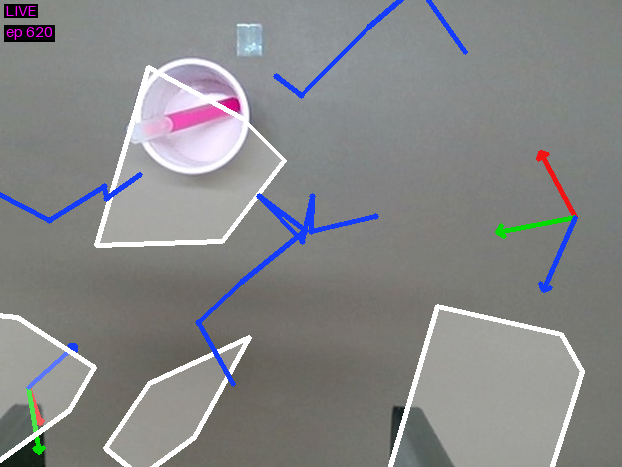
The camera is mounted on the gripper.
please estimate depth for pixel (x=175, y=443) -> 0.591 meters
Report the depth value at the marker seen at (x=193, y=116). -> 0.485 meters
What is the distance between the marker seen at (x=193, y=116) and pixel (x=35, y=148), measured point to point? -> 0.175 meters
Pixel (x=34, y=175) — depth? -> 0.543 meters
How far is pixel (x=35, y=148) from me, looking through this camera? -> 0.539 meters
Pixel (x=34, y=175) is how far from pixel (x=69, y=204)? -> 0.044 meters
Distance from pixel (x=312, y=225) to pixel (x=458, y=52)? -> 0.212 meters
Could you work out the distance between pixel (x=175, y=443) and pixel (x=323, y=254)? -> 0.240 meters
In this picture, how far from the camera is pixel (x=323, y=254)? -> 0.572 meters
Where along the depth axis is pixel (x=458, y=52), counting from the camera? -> 0.553 meters
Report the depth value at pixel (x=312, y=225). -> 0.568 meters
